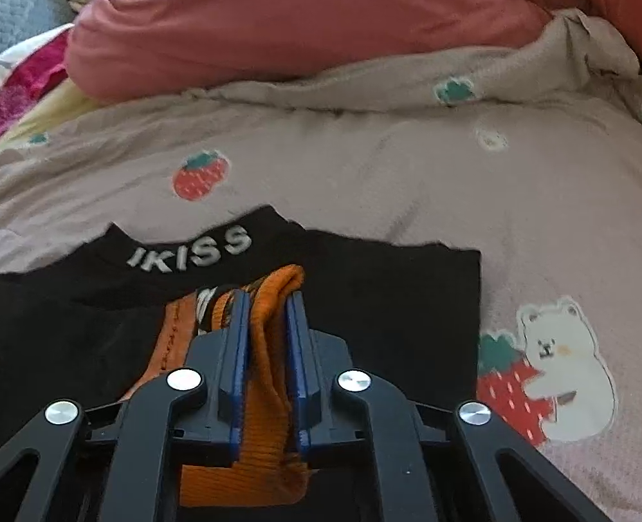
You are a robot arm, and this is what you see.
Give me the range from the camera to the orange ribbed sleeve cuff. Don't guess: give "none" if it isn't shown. 0.099 meters.
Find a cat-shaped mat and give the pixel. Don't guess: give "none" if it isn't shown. none
